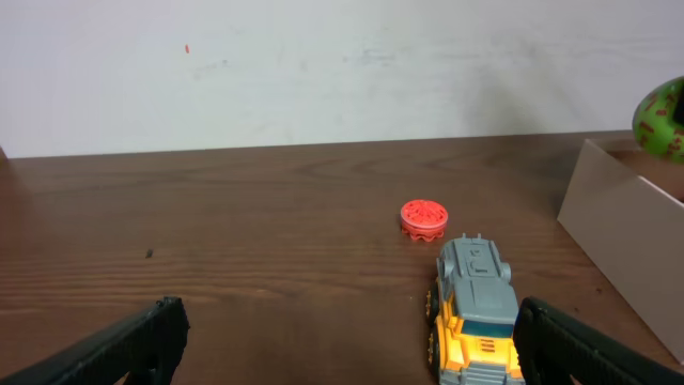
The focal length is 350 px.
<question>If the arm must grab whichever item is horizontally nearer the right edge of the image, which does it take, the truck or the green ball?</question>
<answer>the green ball</answer>
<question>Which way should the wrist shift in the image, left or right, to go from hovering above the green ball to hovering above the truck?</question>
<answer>left</answer>
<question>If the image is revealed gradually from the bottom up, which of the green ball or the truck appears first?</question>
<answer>the truck</answer>
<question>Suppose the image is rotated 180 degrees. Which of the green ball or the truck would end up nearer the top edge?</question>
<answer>the truck</answer>
